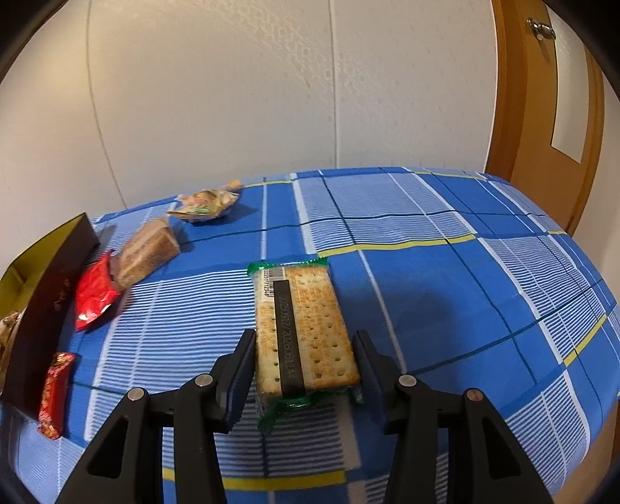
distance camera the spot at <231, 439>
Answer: About 0.095 meters from the camera.
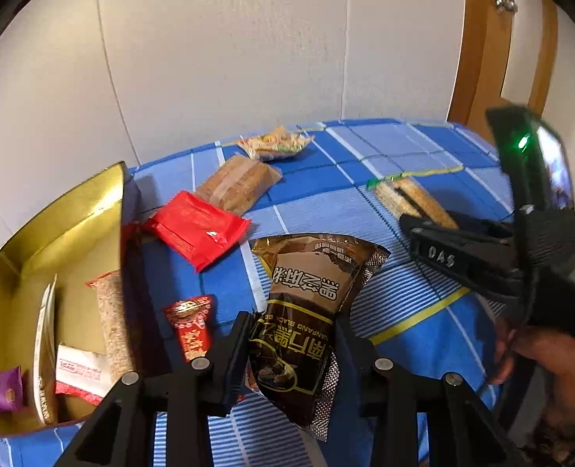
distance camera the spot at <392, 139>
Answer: About 0.341 meters from the camera.
